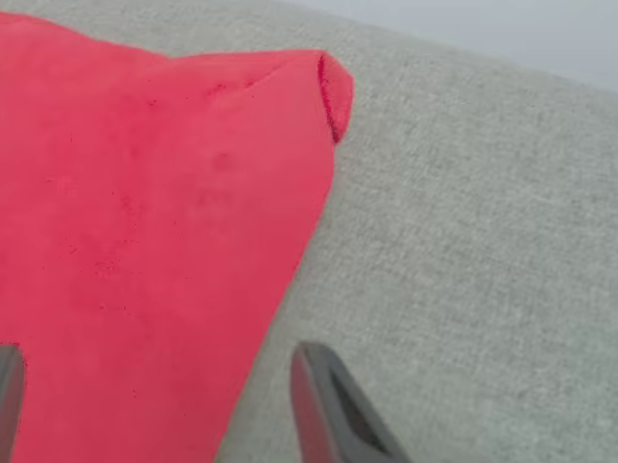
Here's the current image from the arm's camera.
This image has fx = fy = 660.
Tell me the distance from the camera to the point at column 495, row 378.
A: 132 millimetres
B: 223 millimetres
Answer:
B: 223 millimetres
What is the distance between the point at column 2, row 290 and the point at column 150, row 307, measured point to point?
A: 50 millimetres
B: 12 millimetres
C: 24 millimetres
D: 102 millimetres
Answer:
A: 50 millimetres
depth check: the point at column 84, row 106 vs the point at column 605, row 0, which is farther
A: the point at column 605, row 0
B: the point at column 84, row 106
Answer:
A: the point at column 605, row 0
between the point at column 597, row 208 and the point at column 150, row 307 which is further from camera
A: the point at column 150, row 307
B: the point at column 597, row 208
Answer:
B: the point at column 597, row 208
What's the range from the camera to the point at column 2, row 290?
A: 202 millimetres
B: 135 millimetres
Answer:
A: 202 millimetres
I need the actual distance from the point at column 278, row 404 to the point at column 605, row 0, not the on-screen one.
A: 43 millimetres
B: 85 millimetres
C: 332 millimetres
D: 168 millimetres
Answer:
C: 332 millimetres
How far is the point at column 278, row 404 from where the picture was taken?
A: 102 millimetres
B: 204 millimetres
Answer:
B: 204 millimetres
